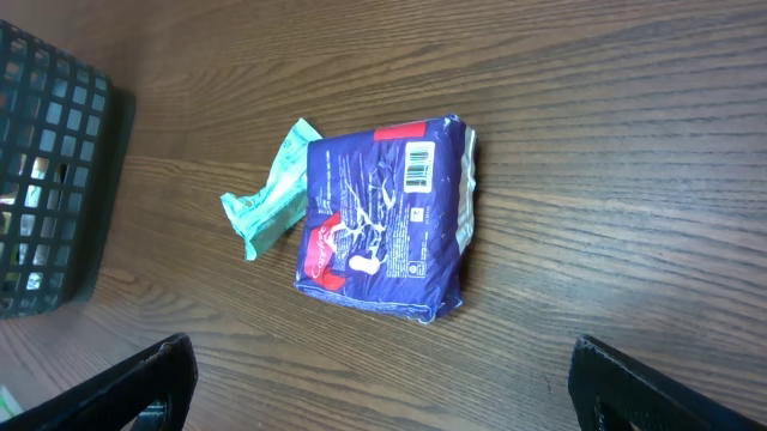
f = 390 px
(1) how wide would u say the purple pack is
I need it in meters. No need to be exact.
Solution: 0.12 metres
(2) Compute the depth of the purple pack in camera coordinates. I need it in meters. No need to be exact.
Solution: 0.26 metres
